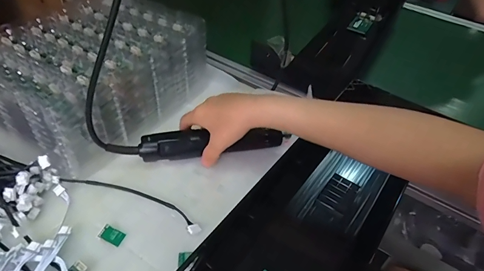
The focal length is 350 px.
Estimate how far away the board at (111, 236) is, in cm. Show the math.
Edges: (101, 230), (122, 241)
Physical size across the view ≈ 2.6 cm
Size in the image = √((122 − 101)² + (241 − 230)²) = 24 px
Depth = focal length × physical size ÷ size in the image = 350 × 2.6 ÷ 24 = 37.9 cm
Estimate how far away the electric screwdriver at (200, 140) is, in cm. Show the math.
Edges: (139, 154), (291, 135)
Physical size across the view ≈ 21.4 cm
Size in the image = √((291 − 139)² + (154 − 135)²) = 153 px
Depth = focal length × physical size ÷ size in the image = 350 × 21.4 ÷ 153 = 49.0 cm
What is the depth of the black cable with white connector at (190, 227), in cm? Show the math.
Edges: (62, 178), (198, 233)
Physical size across the view ≈ 17.9 cm
Size in the image = √((198 − 62)² + (233 − 178)²) = 147 px
Depth = focal length × physical size ÷ size in the image = 350 × 17.9 ÷ 147 = 42.6 cm
